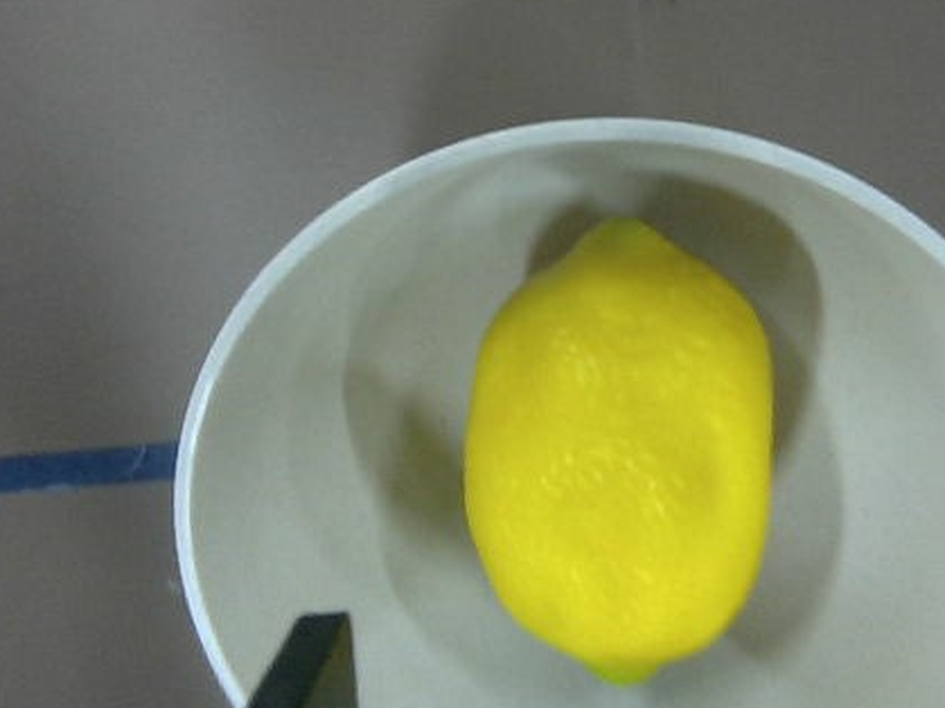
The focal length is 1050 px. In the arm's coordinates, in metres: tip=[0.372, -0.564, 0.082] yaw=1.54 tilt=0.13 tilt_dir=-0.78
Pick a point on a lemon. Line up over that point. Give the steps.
Lemon: pixel (616, 440)
Going straight down, the gripper lands at: (668, 552)
Offset right in the image ≈ -0.009 m
Offset up in the image ≈ 0.021 m
Image right, in the arm's axes = (cos(yaw), sin(yaw)) = (cos(1.54), sin(1.54)) = (0.031, 1.000)
Image up, in the arm's axes = (-sin(yaw), cos(yaw)) = (-1.000, 0.031)
Move = offset right × image right + offset up × image up = -0.009 × (0.031, 1.000) + 0.021 × (-1.000, 0.031) = (-0.021, -0.008) m
New position = tip + move = (0.372, -0.564) + (-0.021, -0.008) = (0.351, -0.572) m
Length of the move = √((-0.021)² + (-0.008)²) = 0.022 m
Lined up before the move (within 0.02 m)? 0.022 ≥ 0.02, so no
